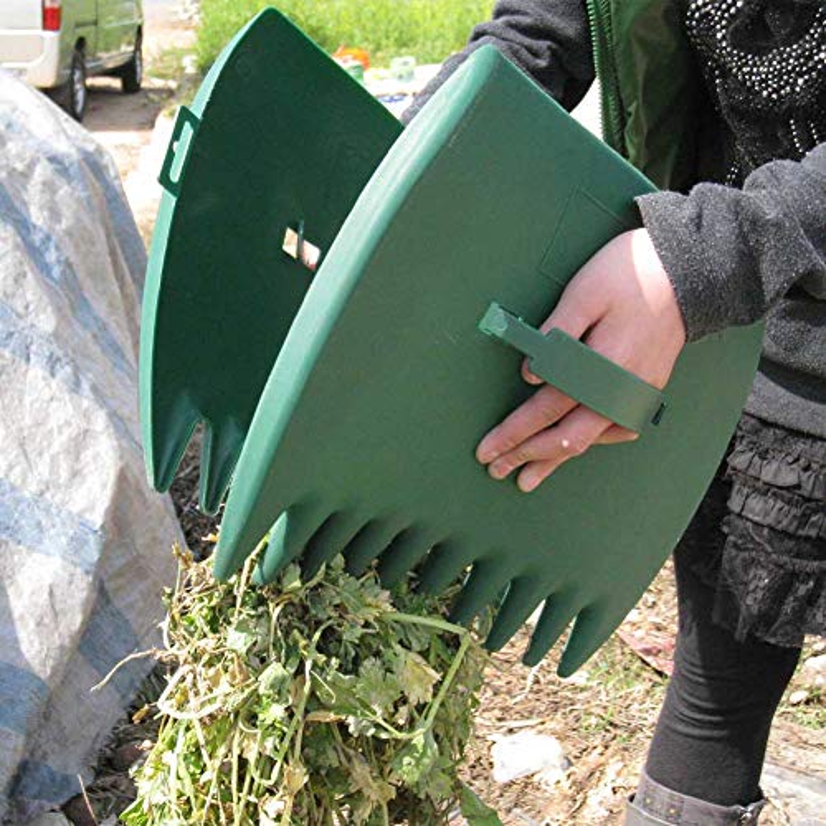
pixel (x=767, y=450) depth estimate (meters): 1.91
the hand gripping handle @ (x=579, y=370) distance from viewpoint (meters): 1.53
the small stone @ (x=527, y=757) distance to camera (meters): 2.83
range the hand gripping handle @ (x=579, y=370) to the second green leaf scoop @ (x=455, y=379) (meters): 0.08
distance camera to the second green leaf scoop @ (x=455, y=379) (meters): 1.54
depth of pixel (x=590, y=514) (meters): 1.66
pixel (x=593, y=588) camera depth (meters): 1.70
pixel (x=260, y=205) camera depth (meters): 1.75
